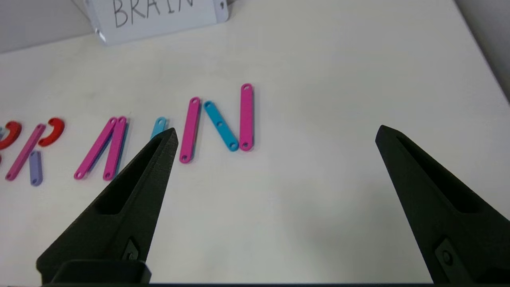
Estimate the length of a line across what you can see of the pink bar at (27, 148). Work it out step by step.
Real size ≈ 12.7 cm
Opposite edges: (8, 180), (43, 124)
Apparent size = √((43 − 8)² + (180 − 124)²) = 66 px
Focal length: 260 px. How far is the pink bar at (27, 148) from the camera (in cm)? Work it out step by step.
Depth = focal length × real size / apparent size = 260 × 12.7 / 66 = 50.0 cm
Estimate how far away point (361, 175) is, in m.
0.33
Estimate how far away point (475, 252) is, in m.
0.07
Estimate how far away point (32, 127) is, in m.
0.56
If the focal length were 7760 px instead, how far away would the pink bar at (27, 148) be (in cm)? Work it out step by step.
Depth = focal length × real size / apparent size = 7760 × 12.7 / 66 = 1493.2 cm
